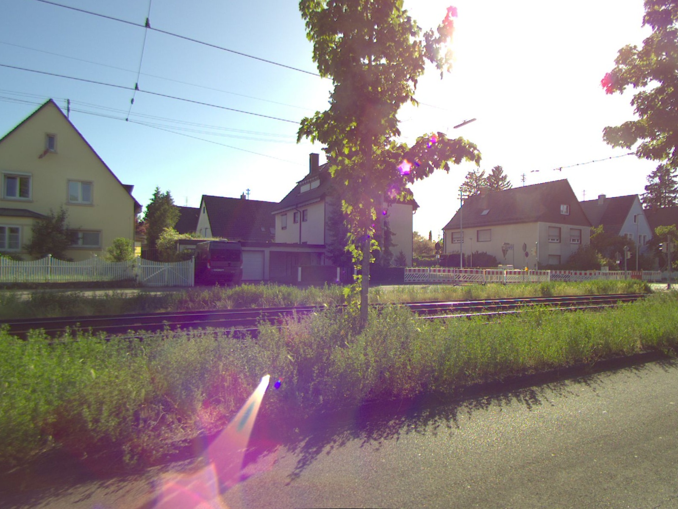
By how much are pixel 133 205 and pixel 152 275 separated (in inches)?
303

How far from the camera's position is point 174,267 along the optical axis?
2255cm

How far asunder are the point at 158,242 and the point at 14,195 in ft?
26.1

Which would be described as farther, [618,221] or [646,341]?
[618,221]

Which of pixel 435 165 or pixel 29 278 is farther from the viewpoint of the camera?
pixel 29 278

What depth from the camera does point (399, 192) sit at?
5.97 metres

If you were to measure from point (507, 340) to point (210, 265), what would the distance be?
20411mm

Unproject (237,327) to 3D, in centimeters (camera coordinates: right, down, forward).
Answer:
(-230, 160, 953)

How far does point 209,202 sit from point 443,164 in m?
52.2

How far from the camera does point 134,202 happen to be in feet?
88.6

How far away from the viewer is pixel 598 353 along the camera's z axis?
6.22m

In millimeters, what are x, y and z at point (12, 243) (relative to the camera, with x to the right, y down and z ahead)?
(-17761, -586, 23254)

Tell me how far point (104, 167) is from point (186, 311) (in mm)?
19115

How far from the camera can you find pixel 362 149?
5701 mm

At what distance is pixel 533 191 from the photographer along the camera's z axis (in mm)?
50633

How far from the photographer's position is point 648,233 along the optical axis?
54.4 m

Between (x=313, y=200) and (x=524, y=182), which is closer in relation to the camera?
(x=313, y=200)

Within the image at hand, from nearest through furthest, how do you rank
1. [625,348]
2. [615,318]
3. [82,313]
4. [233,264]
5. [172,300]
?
[625,348]
[615,318]
[82,313]
[172,300]
[233,264]

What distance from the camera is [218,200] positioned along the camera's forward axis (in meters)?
55.4

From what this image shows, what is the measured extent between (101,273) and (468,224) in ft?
147

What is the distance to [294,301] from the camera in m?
13.6

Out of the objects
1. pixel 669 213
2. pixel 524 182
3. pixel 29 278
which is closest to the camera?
pixel 29 278

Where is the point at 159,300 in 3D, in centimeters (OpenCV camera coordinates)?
(-510, 126, 1204)
